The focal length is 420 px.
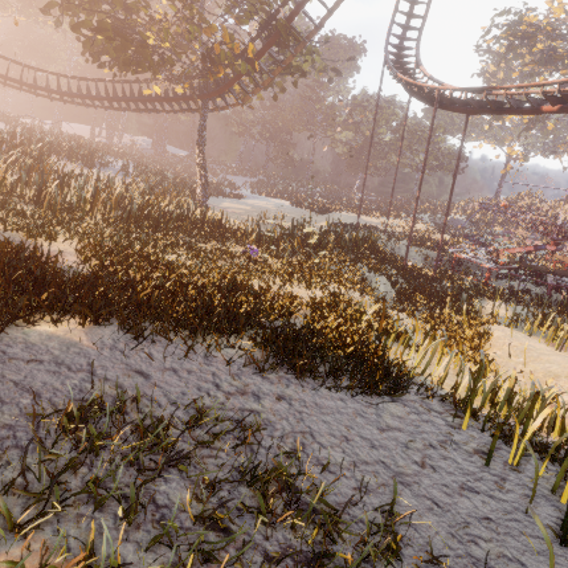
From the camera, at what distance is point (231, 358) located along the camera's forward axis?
265 inches

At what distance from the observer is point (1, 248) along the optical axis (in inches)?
325

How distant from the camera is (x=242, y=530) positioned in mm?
3357

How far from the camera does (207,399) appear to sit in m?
5.55

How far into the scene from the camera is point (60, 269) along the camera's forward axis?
804cm

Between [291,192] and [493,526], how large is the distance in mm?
52169

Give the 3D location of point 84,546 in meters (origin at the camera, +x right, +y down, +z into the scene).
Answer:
(-1.43, 1.88, 3.20)

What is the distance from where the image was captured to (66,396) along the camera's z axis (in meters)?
4.83

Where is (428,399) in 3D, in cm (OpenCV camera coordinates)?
(248, 195, 731)

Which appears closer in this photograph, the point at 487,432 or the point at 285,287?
the point at 487,432

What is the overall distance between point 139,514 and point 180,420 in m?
1.34

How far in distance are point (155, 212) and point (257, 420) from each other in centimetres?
1377

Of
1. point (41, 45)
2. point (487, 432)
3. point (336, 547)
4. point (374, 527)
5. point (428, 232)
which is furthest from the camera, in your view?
point (41, 45)

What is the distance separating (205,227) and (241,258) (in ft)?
12.6

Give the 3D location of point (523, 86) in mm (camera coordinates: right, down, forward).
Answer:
(9892, -8151, 16772)

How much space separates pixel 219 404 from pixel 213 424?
0.46 meters

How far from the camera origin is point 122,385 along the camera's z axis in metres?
5.33

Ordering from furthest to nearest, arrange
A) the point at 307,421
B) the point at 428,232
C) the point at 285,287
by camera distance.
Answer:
the point at 428,232, the point at 285,287, the point at 307,421

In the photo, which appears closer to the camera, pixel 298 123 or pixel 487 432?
pixel 487 432

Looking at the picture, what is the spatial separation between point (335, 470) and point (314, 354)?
11.1 feet

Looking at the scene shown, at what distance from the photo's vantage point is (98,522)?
3421 millimetres

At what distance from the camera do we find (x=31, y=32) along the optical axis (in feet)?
180

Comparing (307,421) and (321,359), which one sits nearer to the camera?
(307,421)
